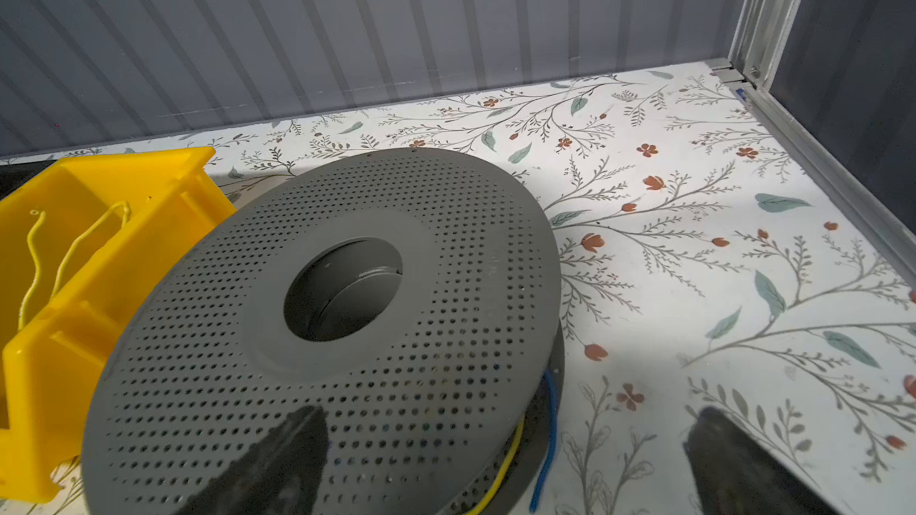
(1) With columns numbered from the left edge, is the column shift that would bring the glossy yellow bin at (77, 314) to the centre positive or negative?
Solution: positive
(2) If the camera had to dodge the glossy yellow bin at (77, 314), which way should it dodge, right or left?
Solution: right
